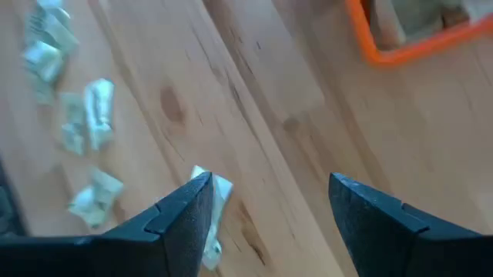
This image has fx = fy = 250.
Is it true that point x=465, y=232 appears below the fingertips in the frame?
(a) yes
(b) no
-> (a) yes
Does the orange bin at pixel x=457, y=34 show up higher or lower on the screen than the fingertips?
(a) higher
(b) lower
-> (a) higher
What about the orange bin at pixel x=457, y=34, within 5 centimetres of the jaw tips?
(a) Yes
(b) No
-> (b) No
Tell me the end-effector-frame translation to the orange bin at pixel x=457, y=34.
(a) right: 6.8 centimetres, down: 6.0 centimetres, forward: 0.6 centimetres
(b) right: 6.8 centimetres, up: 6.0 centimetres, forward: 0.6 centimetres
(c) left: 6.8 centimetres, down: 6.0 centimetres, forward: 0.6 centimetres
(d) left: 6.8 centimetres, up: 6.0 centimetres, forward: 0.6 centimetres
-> (b) right: 6.8 centimetres, up: 6.0 centimetres, forward: 0.6 centimetres
